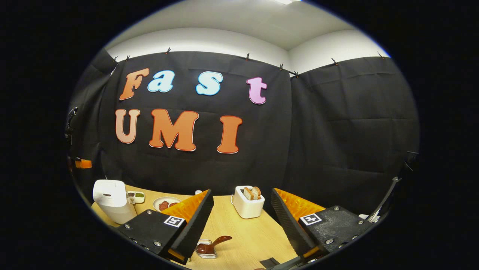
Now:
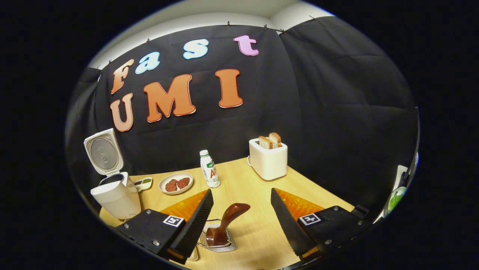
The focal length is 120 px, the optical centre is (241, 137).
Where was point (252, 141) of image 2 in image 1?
[237, 188]
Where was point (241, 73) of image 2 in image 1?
[243, 123]
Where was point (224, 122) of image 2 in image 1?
[217, 164]
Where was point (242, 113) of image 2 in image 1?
[234, 160]
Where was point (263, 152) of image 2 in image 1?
[245, 201]
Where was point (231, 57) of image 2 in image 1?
[239, 102]
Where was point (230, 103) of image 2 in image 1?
[226, 149]
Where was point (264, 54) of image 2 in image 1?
[270, 103]
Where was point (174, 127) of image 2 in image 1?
[172, 158]
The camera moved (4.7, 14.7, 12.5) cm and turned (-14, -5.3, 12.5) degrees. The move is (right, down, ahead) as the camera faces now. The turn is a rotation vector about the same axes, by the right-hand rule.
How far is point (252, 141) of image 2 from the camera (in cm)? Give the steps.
Same point in image 1: (237, 188)
Lens distortion: too large to triangulate
Depth by eye ≈ 60.5 cm
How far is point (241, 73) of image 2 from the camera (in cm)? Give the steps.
Same point in image 1: (243, 123)
Lens distortion: too large to triangulate
Depth by eye ≈ 73.1 cm
